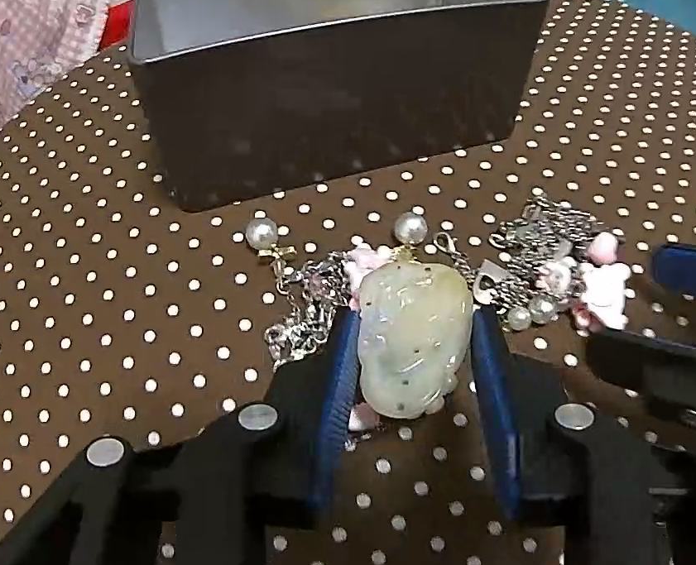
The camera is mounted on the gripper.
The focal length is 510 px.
Operator: Which has more distance from the camera: point (375,75) or point (646,98)?
Robot: Point (646,98)
Operator: Check which of point (57,456) and point (588,446) is farther from the camera.
Robot: Point (57,456)
Operator: How far back from the lens is point (579,52)? A rough figure will do. Say it as you would aloud.
Robot: Two hundred thirty-seven millimetres
